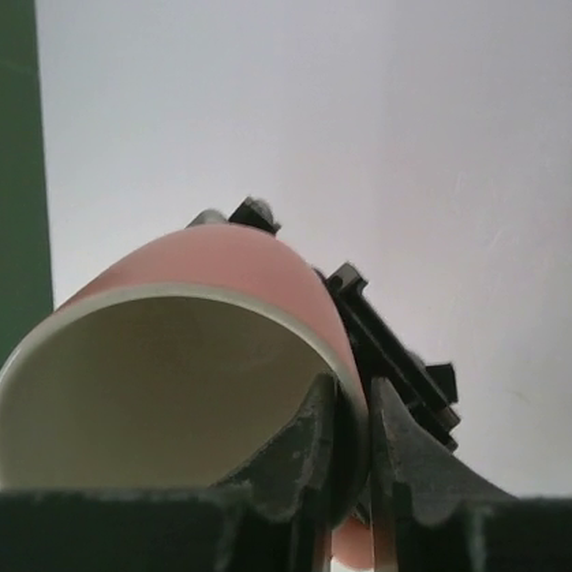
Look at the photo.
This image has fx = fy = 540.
[request] Would lining up on the tan mug @ (x=183, y=358) mean heading right? Answer yes or no.
[reply] no
[request] Range to the tan mug @ (x=183, y=358)? Round it.
[reply] 18 cm, roughly.
